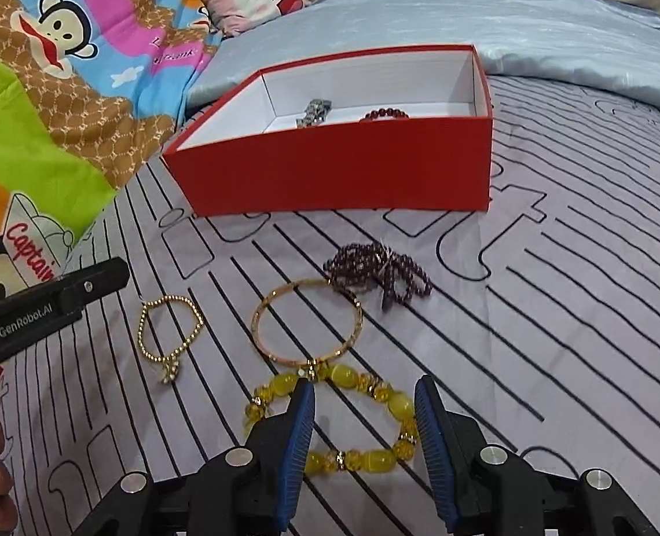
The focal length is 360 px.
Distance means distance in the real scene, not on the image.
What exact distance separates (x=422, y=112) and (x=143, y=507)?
1.160 feet

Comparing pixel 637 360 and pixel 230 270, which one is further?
pixel 230 270

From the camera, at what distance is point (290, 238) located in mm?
236

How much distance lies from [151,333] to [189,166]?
0.394ft

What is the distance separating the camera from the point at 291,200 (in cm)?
24.6

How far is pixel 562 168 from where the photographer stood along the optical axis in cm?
22.1

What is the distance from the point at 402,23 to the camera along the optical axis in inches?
19.82

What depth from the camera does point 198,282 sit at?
233mm

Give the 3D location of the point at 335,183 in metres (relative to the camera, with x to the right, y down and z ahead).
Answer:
(0.003, -0.054, 0.225)

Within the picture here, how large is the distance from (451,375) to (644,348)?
0.104 m

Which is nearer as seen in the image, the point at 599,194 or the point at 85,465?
the point at 85,465

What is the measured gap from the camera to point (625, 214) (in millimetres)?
178

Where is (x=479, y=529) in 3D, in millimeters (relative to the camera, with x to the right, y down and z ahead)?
(30, 55, 56)

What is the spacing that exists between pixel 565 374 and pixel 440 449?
9.7cm

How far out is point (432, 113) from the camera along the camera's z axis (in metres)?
0.312

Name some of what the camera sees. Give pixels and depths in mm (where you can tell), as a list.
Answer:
- open box (338,178): 221 mm
- dark red bead bracelet (385,114)
- lilac striped bedsheet (622,346): 129 mm
- yellow bead bracelet (356,421)
- thin gold bangle (307,323)

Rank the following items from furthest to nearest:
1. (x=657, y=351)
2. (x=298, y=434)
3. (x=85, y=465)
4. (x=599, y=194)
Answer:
(x=599, y=194)
(x=85, y=465)
(x=657, y=351)
(x=298, y=434)

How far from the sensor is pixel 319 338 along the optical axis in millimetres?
182
